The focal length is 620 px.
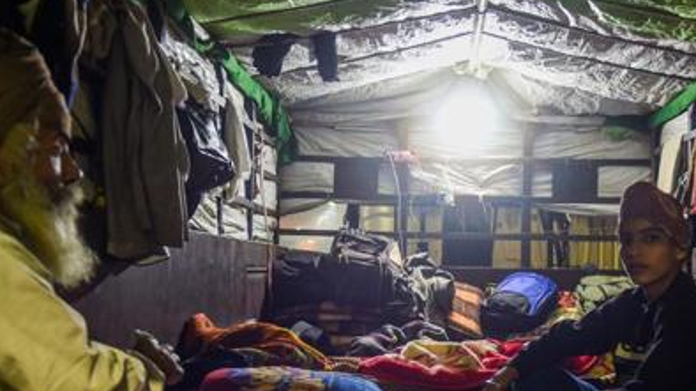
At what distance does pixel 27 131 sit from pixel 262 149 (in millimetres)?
5072

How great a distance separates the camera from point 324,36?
16.4 ft

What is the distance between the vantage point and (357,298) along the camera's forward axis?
220 inches

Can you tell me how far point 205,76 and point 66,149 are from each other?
308cm

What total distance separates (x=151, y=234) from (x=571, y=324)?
1906mm

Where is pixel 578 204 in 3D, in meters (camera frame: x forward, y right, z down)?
(7.26, 2.76, 0.11)

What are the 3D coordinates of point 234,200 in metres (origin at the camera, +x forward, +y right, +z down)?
(5.40, -0.97, 0.05)

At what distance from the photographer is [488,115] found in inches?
294

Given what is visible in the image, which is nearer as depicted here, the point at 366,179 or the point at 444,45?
the point at 444,45

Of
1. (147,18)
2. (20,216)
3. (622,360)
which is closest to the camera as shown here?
(20,216)

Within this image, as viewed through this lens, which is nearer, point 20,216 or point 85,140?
point 20,216

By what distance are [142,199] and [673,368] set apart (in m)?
2.19

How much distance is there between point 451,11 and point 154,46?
285cm

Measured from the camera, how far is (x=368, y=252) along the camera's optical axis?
6.05 metres

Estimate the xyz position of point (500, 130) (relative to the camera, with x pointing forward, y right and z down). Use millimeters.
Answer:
(7532, 1881, -800)

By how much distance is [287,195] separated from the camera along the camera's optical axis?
752 centimetres

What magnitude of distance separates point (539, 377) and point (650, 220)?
33.1 inches

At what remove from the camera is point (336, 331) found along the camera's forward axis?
5.47 m

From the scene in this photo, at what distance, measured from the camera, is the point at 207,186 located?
11.0ft

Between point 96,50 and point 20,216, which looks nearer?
point 20,216

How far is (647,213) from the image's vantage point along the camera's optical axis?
2276 millimetres

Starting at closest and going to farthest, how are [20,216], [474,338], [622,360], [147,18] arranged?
[20,216] → [622,360] → [147,18] → [474,338]

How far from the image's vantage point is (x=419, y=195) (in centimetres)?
745
